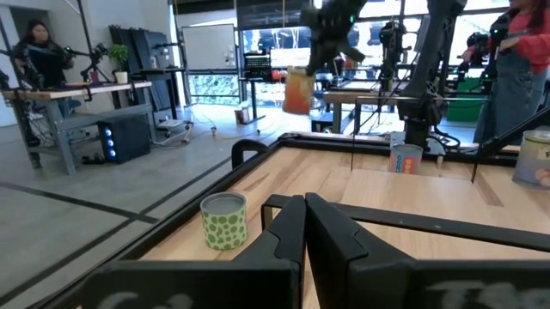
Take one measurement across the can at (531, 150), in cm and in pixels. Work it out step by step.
Physical size ≈ 10.9 cm
Opposite edges: (531, 130), (531, 187)
Apparent size = 187 − 130 = 57 px
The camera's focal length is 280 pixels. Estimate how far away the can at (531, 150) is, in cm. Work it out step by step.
Distance from the camera = focal length × physical size ÷ apparent size = 280 × 10.9 ÷ 57 = 53.5 cm
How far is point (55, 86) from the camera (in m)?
2.725
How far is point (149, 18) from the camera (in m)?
4.659
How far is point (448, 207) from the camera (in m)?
0.388
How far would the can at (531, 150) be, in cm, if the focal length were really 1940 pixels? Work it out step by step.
Distance from the camera = focal length × physical size ÷ apparent size = 1940 × 10.9 ÷ 57 = 371.0 cm
